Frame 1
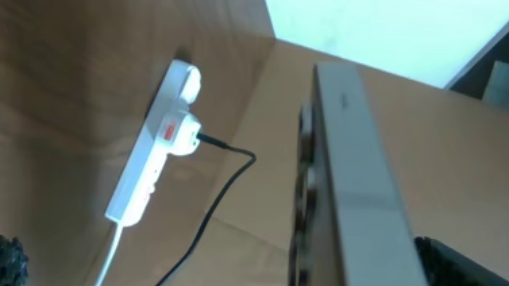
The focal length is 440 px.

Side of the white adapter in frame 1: left.
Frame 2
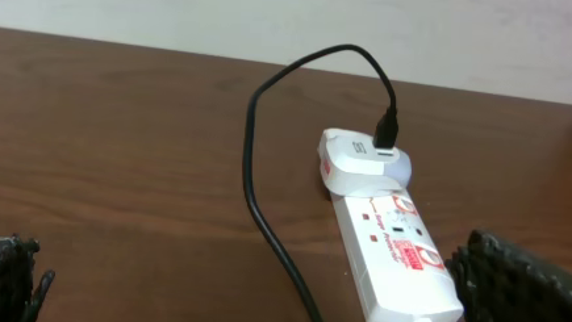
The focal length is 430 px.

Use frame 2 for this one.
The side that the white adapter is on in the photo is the right.
